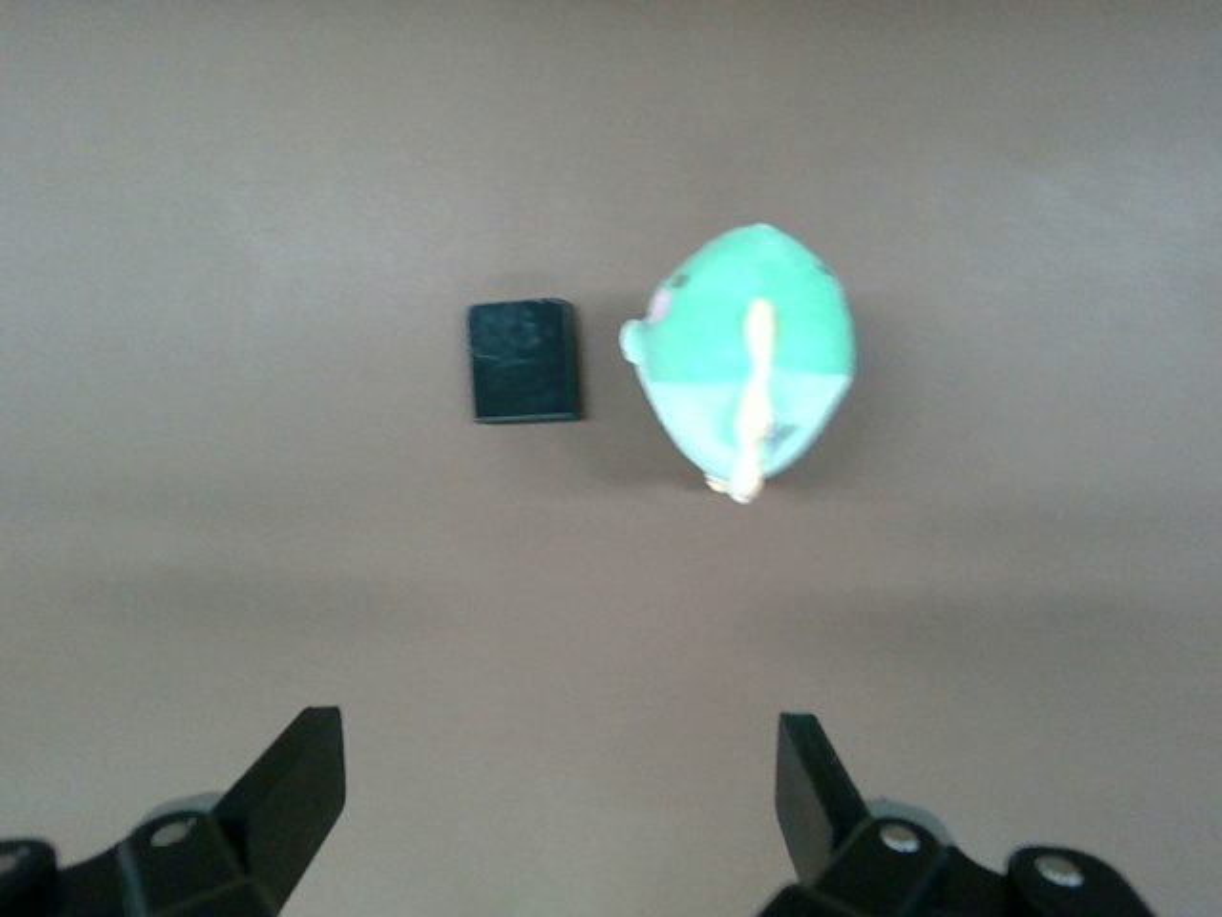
<question>Determine the physical width of the green dinosaur plush seen at (739, 348).
A) 19.2 cm
B) 11.0 cm
C) 6.4 cm</question>
<answer>B)</answer>
